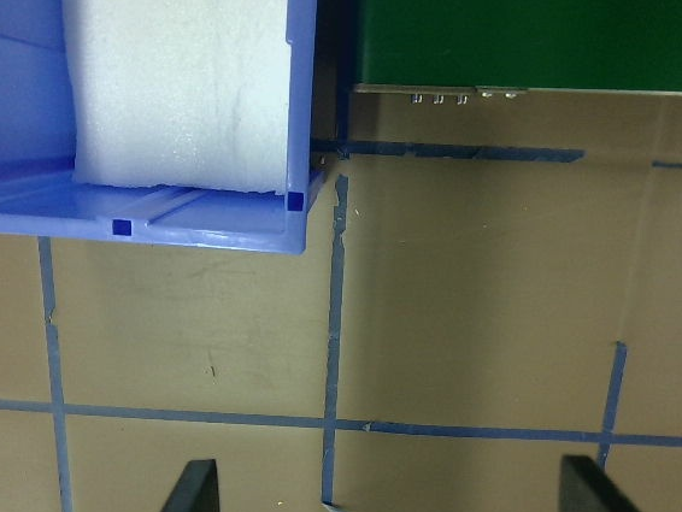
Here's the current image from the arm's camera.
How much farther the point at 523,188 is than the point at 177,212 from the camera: 9.1 centimetres.
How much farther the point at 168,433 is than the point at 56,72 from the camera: 11.0 centimetres.
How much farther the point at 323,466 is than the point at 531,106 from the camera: 7.8 centimetres.
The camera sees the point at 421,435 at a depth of 48.5 centimetres.
